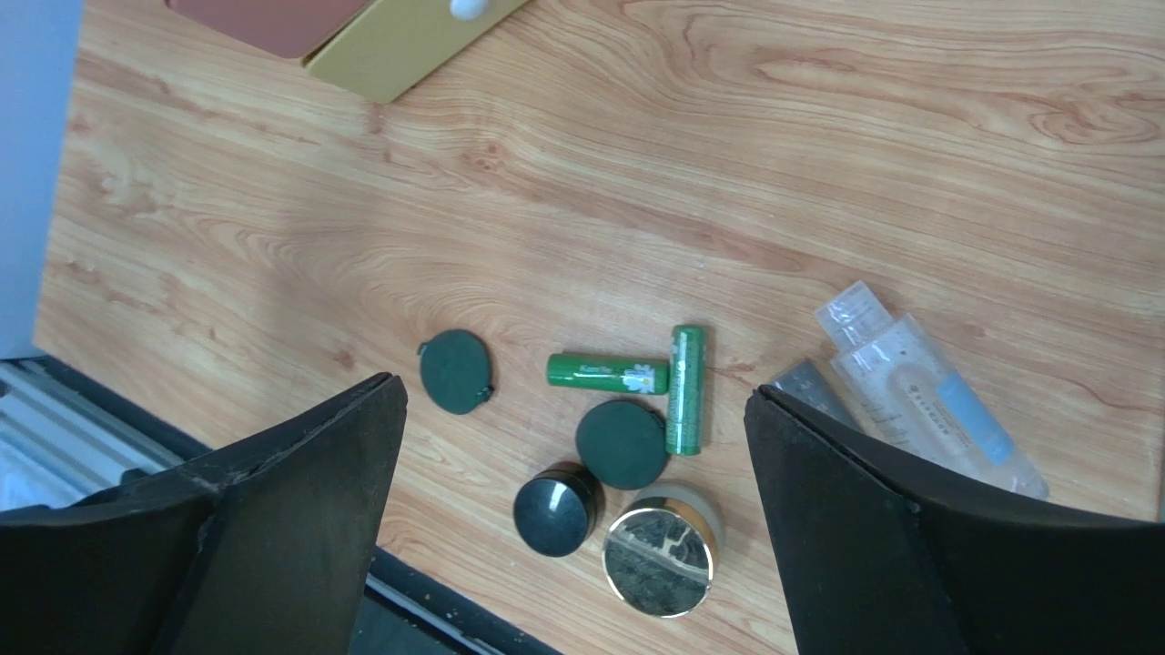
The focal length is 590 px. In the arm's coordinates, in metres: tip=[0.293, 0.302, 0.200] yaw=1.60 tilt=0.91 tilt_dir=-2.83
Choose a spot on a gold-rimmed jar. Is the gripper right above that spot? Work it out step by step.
Gold-rimmed jar: at (662, 553)
Spot straight below the gripper: (689, 351)
Offset right in the image: about -0.009 m
Offset up in the image: about -0.097 m
Image right, in the arm's axes = (cos(yaw), sin(yaw)) = (cos(1.60), sin(1.60)) = (-0.029, 1.000)
Image up, in the arm's axes = (-sin(yaw), cos(yaw)) = (-1.000, -0.029)
Move = offset right * image right + offset up * image up = -0.009 * (-0.029, 1.000) + (-0.097) * (-1.000, -0.029) = (0.097, -0.006) m
Goal = tip + move = (0.293, 0.302) + (0.097, -0.006) = (0.390, 0.296) m
Length of the move = sqrt(0.097^2 + (-0.006)^2) = 0.097 m
Lined up (within 0.02 m)? 0.097 >= 0.02, so no
